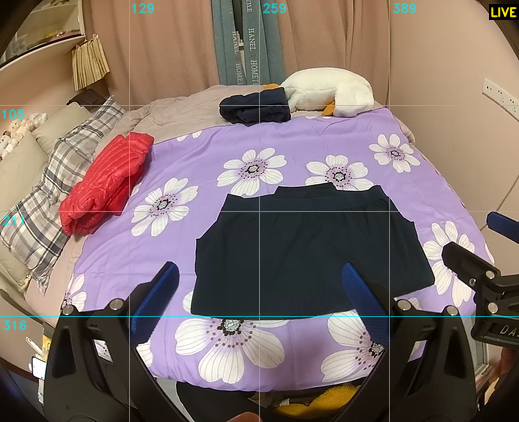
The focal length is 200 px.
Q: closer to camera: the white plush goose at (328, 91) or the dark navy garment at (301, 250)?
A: dark navy garment
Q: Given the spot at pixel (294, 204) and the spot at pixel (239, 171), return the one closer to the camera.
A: spot at pixel (294, 204)
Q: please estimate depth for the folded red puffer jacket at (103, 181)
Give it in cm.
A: 57.9
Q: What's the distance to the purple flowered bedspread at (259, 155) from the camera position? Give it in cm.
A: 75.3
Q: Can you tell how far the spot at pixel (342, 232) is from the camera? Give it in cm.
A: 44.8
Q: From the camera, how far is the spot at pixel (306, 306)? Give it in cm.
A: 34.9
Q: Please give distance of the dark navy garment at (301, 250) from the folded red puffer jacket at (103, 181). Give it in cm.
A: 72.3
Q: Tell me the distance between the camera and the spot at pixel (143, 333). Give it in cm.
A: 6.2
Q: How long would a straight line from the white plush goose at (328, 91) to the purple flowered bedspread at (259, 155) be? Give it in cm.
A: 45.8
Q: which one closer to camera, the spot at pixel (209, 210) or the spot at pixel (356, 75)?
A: spot at pixel (209, 210)
